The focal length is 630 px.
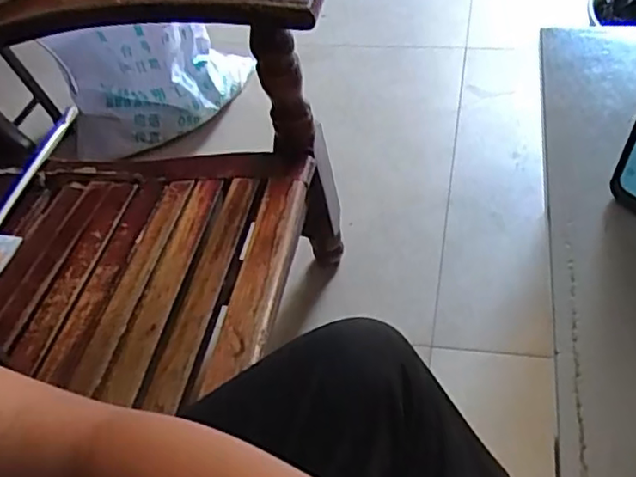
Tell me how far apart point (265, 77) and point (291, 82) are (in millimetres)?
33

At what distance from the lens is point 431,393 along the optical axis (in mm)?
528

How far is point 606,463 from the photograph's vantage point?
280 millimetres

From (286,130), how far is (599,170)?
50.6 cm

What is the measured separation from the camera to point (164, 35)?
1.23m

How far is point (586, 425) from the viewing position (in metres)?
0.29

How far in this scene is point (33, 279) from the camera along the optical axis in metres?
0.81

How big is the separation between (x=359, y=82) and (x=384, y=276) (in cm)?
54.5

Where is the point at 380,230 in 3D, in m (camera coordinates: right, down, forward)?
(0.113, -0.015, 1.131)

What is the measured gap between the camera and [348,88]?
138.4 centimetres

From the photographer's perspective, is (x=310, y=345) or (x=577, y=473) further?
(x=310, y=345)

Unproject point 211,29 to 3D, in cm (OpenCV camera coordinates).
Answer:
(-25.2, -50.0, 150.3)

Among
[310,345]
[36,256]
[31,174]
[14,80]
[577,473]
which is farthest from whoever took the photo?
[14,80]

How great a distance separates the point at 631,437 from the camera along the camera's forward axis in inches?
11.14

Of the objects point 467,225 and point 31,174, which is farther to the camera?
point 467,225

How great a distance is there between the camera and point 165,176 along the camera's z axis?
0.88m

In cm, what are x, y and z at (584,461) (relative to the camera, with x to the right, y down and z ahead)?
(12.2, 10.2, 28.3)

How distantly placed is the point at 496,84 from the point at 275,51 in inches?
30.81

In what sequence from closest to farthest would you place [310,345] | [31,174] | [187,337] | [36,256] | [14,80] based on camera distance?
1. [310,345]
2. [187,337]
3. [36,256]
4. [31,174]
5. [14,80]

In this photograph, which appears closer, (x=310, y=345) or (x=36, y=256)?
(x=310, y=345)

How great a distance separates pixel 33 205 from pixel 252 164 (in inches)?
12.73

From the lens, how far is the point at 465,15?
5.599 feet

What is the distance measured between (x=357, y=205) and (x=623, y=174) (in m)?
0.83
